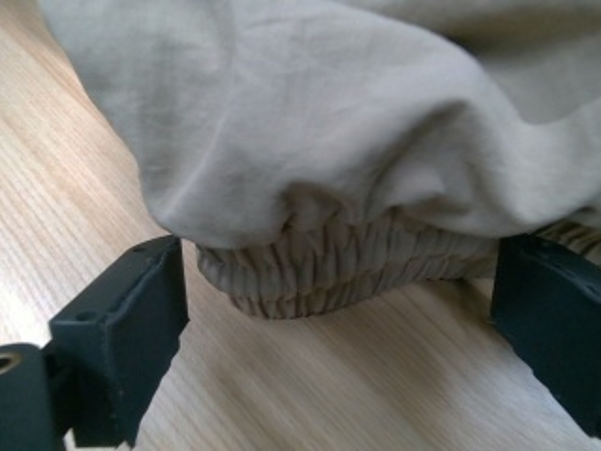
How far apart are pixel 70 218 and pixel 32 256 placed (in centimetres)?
1.6

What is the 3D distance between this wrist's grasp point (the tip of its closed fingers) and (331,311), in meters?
0.019

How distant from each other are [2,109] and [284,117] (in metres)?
0.155

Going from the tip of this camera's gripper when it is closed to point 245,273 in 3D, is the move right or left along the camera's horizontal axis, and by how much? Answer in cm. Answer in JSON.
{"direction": "left", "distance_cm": 2.2}

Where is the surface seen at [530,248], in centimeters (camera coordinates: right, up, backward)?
(4.6, -0.5, -8.1)

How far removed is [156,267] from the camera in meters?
0.076

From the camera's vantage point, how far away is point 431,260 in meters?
0.099

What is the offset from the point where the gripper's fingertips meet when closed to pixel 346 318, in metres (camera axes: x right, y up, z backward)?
(0.003, -0.020, -0.005)

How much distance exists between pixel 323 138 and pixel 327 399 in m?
0.076

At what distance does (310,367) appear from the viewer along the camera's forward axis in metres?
0.114

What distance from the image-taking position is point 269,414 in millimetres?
107

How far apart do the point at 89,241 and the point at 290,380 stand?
0.078 meters

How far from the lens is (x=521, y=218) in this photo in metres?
0.071

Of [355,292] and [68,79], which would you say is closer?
[355,292]

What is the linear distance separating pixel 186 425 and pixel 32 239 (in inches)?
3.10

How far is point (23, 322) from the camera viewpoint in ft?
0.390

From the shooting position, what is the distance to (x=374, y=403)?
109 millimetres

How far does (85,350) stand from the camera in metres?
0.060

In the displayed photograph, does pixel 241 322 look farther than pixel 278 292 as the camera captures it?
Yes

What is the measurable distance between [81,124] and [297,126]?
0.129m

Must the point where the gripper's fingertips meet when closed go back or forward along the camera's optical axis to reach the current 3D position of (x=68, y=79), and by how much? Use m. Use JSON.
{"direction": "forward", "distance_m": 0.059}

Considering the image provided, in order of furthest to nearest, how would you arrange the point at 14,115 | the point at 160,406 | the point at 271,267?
1. the point at 14,115
2. the point at 160,406
3. the point at 271,267

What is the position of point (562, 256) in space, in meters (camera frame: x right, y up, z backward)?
(0.050, -0.006, -0.077)

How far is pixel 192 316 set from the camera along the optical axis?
4.67 inches

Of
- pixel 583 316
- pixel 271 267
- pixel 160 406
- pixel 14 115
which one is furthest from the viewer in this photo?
pixel 14 115

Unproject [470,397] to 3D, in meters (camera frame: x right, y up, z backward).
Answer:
(0.046, -0.046, -0.109)

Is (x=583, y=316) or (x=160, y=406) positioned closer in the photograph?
(x=583, y=316)
